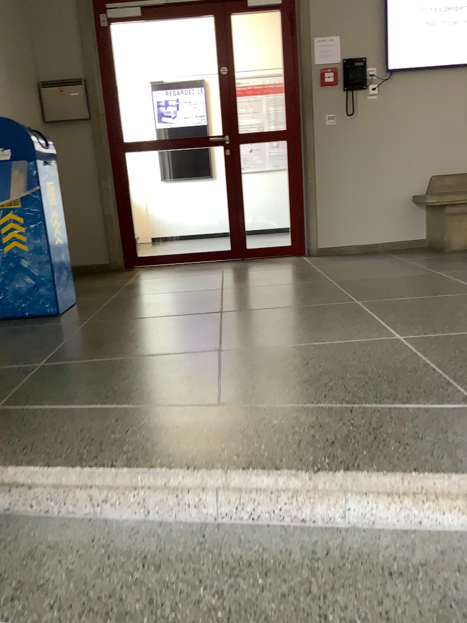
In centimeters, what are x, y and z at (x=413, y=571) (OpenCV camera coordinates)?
(38, 55, 107)

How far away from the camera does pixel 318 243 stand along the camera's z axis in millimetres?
4684

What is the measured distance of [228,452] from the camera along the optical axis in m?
1.27

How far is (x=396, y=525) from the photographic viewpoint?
1194mm

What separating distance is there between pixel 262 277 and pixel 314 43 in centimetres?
209

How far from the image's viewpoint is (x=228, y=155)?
179 inches

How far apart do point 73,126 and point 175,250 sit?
138 centimetres

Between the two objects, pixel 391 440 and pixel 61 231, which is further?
pixel 61 231

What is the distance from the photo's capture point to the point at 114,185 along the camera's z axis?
4.57 meters

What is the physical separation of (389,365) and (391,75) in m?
3.47

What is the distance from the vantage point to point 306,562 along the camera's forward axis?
1129 mm

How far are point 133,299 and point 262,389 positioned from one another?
183 centimetres

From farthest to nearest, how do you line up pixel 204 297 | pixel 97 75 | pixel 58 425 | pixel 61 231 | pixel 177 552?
pixel 97 75
pixel 204 297
pixel 61 231
pixel 58 425
pixel 177 552

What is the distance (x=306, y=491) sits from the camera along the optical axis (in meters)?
1.24

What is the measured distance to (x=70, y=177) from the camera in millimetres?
4535

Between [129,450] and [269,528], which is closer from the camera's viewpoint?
[269,528]

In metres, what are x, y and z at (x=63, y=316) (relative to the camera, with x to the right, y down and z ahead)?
(-0.95, 0.07, 2.92)

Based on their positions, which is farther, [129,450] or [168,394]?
[168,394]

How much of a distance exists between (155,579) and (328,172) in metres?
4.02

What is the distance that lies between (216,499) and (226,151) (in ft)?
12.3

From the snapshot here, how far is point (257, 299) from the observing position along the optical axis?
301 centimetres

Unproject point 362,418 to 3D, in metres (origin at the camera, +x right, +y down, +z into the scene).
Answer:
(0.35, 0.31, 1.41)

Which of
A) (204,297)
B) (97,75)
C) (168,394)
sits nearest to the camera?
(168,394)
